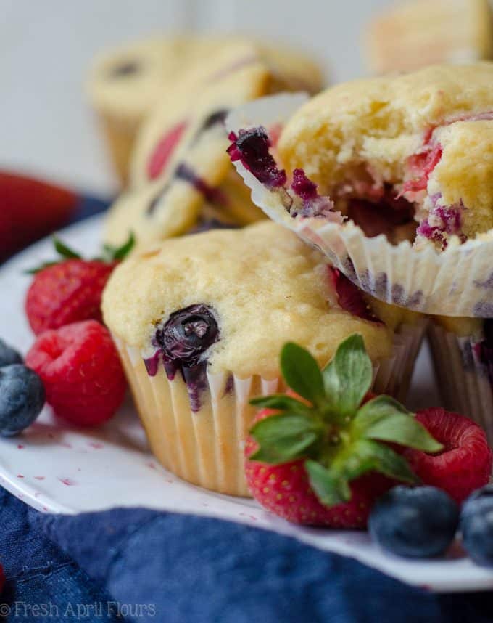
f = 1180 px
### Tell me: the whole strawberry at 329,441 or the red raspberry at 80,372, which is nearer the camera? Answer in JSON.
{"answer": "whole strawberry"}

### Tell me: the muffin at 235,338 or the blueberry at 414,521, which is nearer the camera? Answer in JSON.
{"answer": "blueberry"}

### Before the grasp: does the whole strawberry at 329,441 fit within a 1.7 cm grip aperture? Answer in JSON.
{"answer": false}

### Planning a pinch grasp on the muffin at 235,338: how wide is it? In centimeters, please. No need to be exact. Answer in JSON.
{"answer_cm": 7}

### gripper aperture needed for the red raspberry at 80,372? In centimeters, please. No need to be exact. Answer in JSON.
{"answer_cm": 2}

